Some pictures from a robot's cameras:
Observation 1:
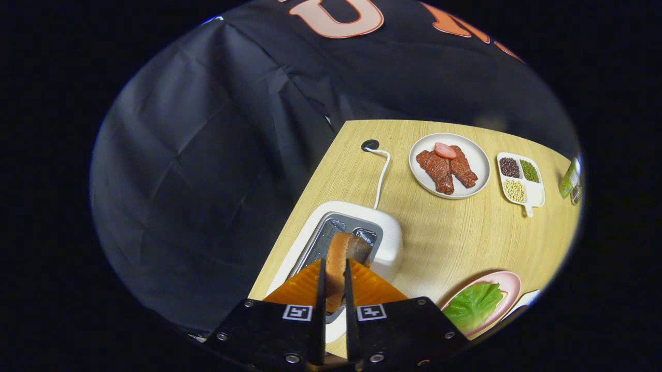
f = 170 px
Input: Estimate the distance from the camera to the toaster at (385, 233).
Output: 17 centimeters.
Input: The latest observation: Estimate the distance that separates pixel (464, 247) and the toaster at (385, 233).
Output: 22 centimeters.
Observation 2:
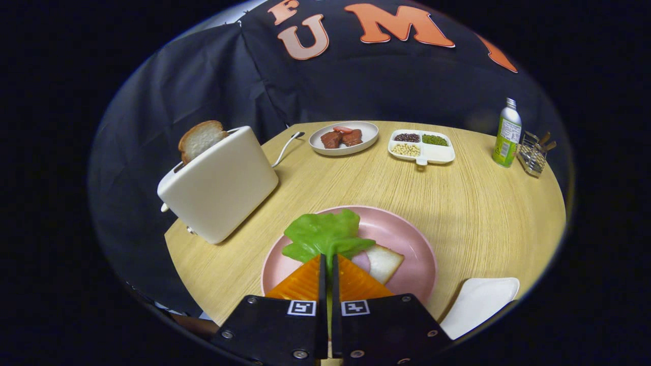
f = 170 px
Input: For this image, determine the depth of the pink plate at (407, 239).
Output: 18 centimeters.
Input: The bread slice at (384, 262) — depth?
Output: 16 centimeters.
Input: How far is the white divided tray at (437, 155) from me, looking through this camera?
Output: 30 centimeters.
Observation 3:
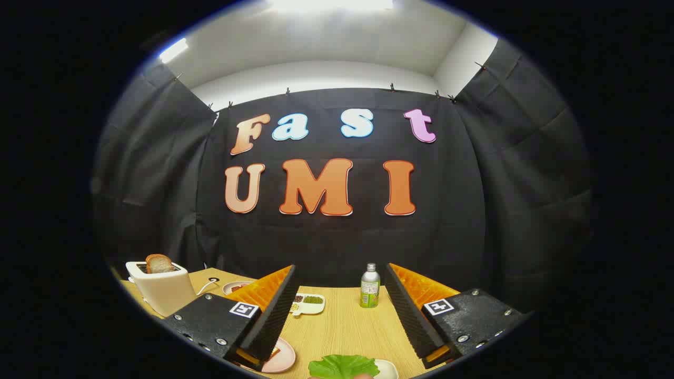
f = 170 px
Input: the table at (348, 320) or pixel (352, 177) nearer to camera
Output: The table at (348, 320).
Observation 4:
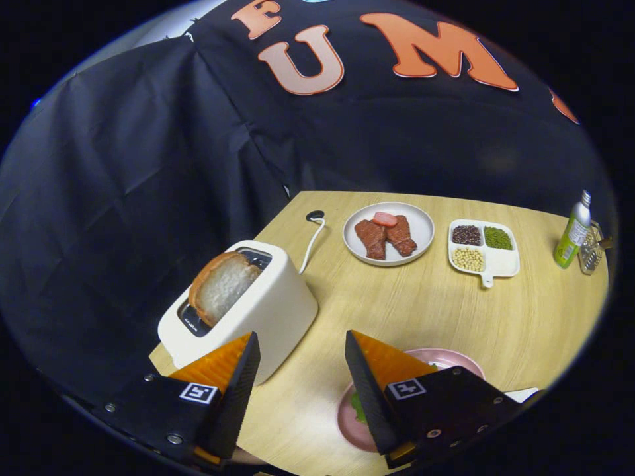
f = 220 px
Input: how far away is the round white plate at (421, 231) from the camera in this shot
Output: 45 centimeters.
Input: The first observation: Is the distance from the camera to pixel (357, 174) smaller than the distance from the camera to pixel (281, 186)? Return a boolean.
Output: True
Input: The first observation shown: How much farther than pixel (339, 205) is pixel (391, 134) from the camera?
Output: 26 centimeters.
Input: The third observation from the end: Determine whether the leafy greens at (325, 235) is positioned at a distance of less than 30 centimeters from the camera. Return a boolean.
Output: True
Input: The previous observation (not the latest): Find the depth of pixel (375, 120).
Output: 93 centimeters.
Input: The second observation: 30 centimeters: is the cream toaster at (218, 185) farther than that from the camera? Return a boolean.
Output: False
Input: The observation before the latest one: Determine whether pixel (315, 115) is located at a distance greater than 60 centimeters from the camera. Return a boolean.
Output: True
